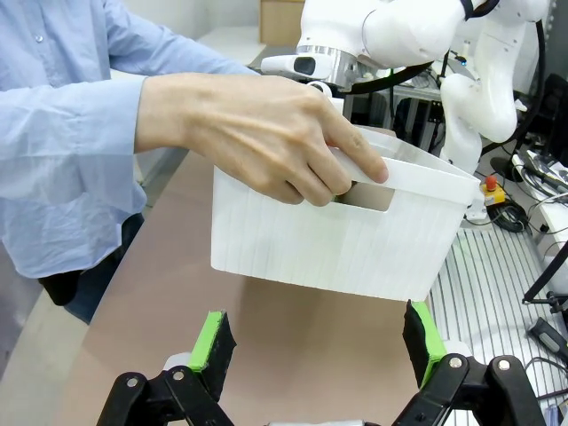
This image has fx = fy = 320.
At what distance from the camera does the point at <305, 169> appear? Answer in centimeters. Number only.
21
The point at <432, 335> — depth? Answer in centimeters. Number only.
11
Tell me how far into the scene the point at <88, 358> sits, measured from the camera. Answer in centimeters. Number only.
43
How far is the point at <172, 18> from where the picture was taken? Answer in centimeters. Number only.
216
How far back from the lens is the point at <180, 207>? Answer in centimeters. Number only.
71
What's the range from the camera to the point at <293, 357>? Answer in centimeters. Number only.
47
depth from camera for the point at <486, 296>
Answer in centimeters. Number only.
69
